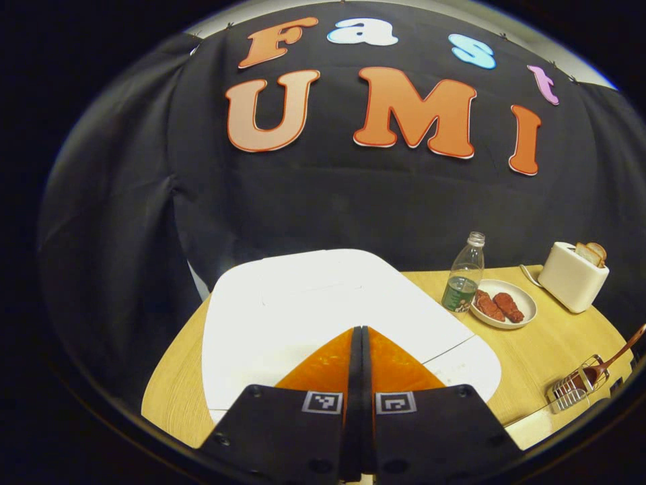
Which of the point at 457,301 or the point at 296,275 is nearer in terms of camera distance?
the point at 296,275

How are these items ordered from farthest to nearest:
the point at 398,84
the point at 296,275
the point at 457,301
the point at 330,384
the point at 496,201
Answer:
the point at 496,201, the point at 398,84, the point at 457,301, the point at 296,275, the point at 330,384

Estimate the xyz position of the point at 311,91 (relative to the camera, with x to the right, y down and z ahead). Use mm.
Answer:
(-57, -493, 479)

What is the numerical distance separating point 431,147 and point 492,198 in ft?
0.933

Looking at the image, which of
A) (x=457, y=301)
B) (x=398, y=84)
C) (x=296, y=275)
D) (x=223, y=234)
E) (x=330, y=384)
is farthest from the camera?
(x=223, y=234)

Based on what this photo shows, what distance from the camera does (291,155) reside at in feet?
1.897

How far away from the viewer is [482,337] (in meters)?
0.306

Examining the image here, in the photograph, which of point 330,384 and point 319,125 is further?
point 319,125

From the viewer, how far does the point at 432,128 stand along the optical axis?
1.551 feet

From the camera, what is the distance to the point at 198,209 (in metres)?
0.727

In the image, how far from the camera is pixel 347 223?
2.107ft

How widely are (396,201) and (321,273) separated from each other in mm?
411

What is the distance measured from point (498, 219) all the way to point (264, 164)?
0.792m

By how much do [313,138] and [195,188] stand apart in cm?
49.0

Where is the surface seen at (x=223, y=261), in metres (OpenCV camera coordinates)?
(-0.425, 0.088, 0.839)

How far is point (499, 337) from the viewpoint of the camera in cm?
28.9

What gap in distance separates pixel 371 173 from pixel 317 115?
25.1 cm

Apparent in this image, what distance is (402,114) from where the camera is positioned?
0.469 m

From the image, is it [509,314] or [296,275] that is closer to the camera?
[296,275]

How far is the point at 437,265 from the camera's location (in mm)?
654

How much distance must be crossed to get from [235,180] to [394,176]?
1.674ft

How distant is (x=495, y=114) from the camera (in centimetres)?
39.7

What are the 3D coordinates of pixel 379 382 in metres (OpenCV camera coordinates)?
(0.023, 0.075, 0.079)
